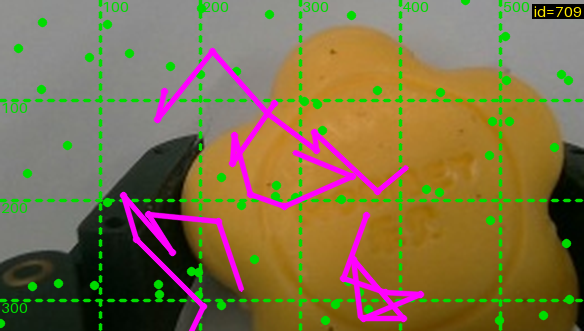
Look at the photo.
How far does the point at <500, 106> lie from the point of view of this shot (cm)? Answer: Approx. 6.8 centimeters.
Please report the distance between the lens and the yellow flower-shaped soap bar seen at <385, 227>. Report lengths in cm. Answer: Approx. 6.4 centimeters.
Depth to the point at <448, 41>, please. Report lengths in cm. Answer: Approx. 11.3 centimeters.
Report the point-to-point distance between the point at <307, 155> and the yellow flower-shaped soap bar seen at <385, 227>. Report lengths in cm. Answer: Approx. 1.4 centimeters.
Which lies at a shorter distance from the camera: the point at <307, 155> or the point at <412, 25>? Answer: The point at <307, 155>.
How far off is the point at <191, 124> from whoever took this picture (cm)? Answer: Approx. 11.1 centimeters.
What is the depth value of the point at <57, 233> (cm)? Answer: Approx. 10.7 centimeters.
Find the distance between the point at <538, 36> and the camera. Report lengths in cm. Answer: Approx. 11.2 centimeters.
